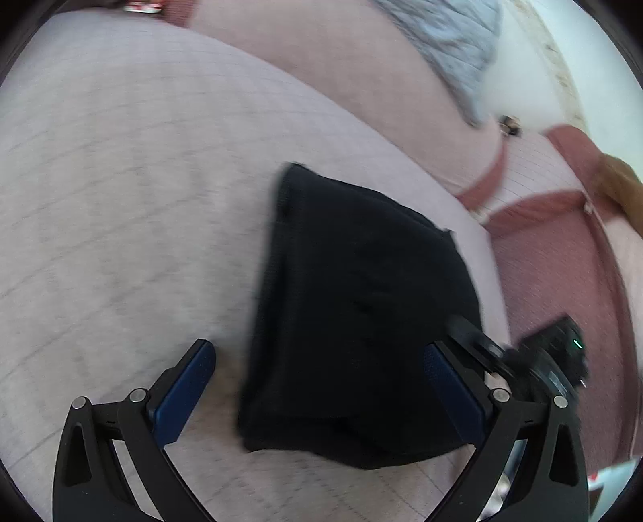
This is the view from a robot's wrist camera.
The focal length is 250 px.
Is the point at [316, 209] more than 5 cm from where the picture was taken? Answer yes or no. Yes.
Which is closer: the point at [155, 178], the point at [273, 61]? It's the point at [155, 178].
which one is more distant the point at [213, 307] or the point at [244, 84] The point at [244, 84] is further away.
please estimate depth for the point at [223, 425] 9.7 cm.
If I'm looking through this camera, how far away is the point at [483, 103]? Close to 31.1 cm.
